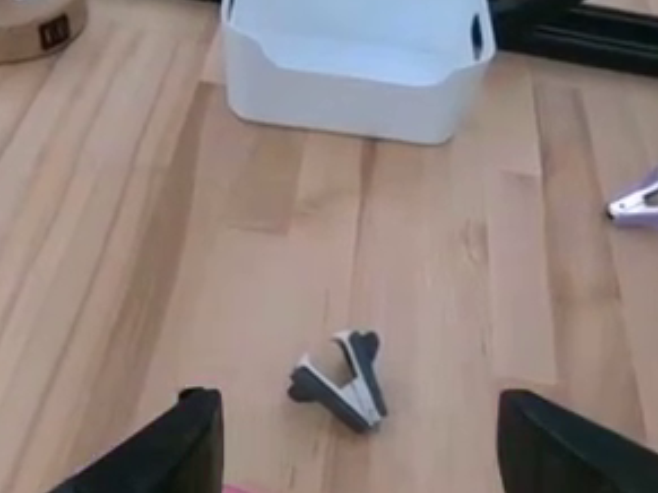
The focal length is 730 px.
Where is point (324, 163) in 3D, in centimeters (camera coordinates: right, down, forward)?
(-0.4, -6.0, 55.2)

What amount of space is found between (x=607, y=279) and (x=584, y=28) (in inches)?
11.53

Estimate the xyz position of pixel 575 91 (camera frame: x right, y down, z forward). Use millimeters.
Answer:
(215, -135, 662)

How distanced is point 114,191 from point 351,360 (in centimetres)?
21.0

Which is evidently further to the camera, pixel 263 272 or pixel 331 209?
pixel 331 209

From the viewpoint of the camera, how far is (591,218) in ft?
1.817

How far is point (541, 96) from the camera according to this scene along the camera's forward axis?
2.130ft

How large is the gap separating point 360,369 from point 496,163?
0.241 metres

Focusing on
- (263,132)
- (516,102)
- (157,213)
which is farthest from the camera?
(516,102)

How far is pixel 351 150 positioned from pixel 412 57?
0.120 m

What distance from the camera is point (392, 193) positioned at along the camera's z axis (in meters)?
0.542

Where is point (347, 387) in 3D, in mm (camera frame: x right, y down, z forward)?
(10, 79, 407)

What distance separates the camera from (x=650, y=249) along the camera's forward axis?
0.541 metres

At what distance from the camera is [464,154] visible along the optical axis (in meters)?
0.581

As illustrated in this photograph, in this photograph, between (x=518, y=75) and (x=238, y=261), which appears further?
(x=518, y=75)

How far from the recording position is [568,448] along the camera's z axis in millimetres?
84

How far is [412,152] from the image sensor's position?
22.61 inches

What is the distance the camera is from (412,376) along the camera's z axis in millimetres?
439

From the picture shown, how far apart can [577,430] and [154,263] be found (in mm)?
403

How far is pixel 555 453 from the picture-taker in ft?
0.284

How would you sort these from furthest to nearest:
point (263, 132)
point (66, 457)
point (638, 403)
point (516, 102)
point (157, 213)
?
point (516, 102)
point (263, 132)
point (157, 213)
point (638, 403)
point (66, 457)

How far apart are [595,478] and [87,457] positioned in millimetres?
346

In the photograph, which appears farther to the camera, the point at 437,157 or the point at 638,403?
the point at 437,157
